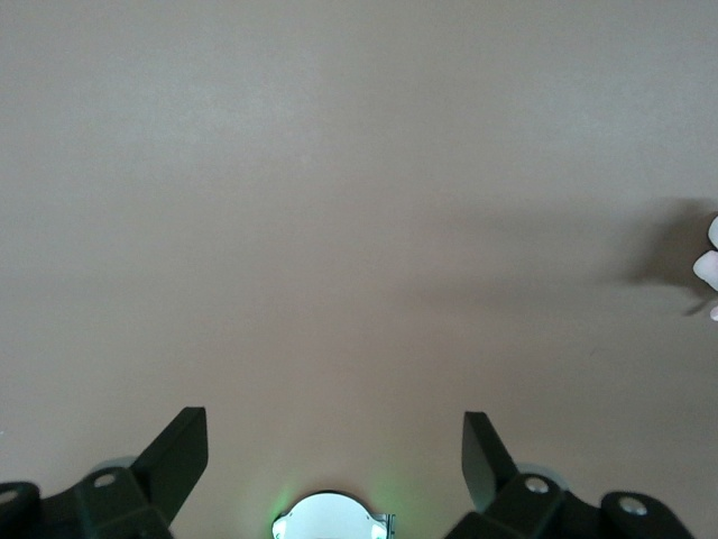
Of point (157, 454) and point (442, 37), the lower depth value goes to point (157, 454).
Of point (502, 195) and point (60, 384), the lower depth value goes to point (502, 195).
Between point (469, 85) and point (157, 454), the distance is 0.51 metres.
